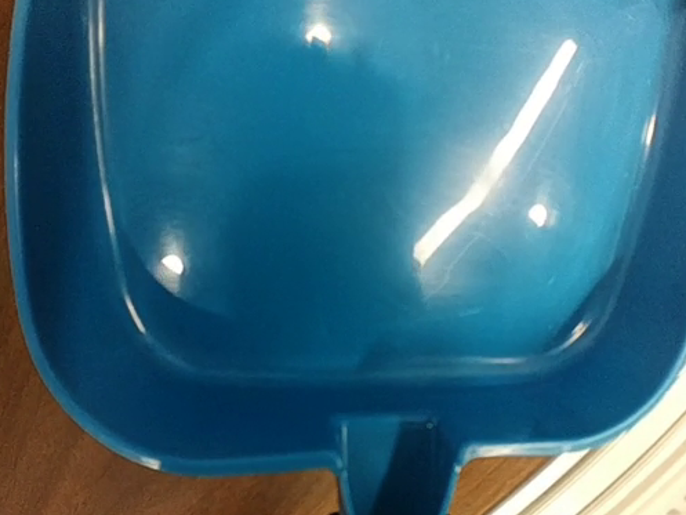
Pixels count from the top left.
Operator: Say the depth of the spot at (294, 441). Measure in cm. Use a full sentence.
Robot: From where the picture was taken, the spot at (294, 441) is about 6.9 cm away.
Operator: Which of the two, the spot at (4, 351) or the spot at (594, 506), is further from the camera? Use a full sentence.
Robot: Of the spot at (4, 351) and the spot at (594, 506), the more distant from the viewpoint is the spot at (594, 506).
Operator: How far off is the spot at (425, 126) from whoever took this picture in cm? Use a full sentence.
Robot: The distance between the lens and the spot at (425, 126) is 7.9 cm.
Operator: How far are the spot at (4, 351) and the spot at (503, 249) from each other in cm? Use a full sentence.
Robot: The spot at (4, 351) and the spot at (503, 249) sit about 11.3 cm from each other.
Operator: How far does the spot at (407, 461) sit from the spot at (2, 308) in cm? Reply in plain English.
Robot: Straight-line distance, the spot at (2, 308) to the spot at (407, 461): 9.1 cm.
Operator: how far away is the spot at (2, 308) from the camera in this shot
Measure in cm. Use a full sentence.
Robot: Relative to the camera, the spot at (2, 308) sits at a depth of 8.5 cm.
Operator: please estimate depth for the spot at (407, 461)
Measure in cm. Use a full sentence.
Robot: The spot at (407, 461) is at a depth of 7.3 cm.
